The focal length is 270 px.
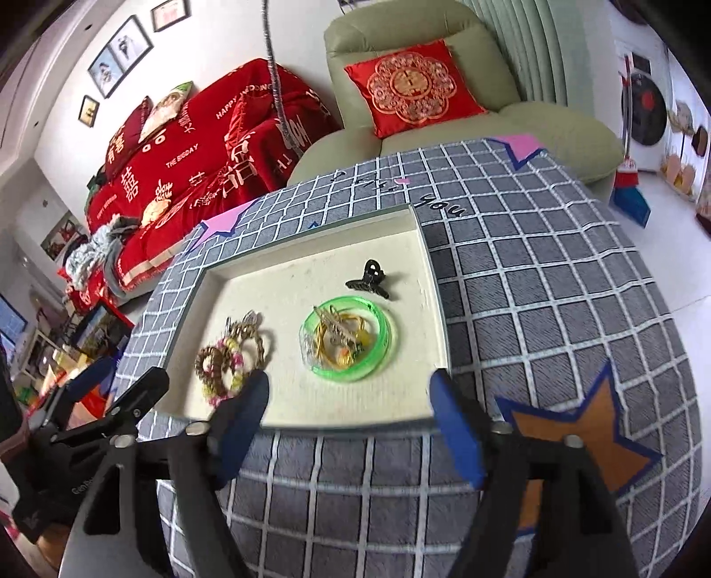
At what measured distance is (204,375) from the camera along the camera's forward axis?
0.24 metres

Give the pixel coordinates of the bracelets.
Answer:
(228,360)

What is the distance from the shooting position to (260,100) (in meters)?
0.88

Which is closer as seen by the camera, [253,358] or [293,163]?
[253,358]

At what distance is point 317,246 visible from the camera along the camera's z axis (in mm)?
311

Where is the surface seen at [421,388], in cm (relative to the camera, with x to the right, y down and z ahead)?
(5.3, 6.0, 18.4)

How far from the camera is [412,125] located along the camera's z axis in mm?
750

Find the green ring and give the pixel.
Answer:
[349,339]

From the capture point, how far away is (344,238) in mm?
300

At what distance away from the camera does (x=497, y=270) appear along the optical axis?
0.718ft

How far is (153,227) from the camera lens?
3.917ft

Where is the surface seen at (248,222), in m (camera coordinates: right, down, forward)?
(-0.178, -0.145, 0.450)

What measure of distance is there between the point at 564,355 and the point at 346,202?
0.33 meters

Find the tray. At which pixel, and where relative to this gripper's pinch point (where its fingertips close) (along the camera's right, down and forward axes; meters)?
(433, 284), offset (0.064, -0.051, 0.074)

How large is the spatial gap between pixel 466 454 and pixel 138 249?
1723mm

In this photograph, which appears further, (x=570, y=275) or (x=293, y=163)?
(x=293, y=163)

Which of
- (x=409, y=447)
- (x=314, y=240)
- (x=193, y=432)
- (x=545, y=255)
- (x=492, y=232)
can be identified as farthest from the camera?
(x=314, y=240)

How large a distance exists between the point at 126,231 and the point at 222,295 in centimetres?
176.6

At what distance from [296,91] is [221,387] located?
149.5 cm

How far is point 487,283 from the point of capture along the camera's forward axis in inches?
8.48
